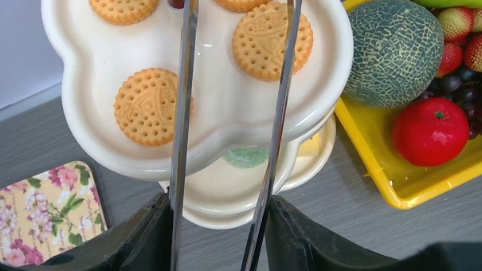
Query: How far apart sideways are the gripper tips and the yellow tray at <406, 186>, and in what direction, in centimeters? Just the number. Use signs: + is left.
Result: -22.5
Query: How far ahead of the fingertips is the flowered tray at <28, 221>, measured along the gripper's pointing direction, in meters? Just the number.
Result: 0.148
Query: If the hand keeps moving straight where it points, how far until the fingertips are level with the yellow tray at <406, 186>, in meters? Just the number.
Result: 0.139
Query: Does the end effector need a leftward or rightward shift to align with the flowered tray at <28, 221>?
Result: left
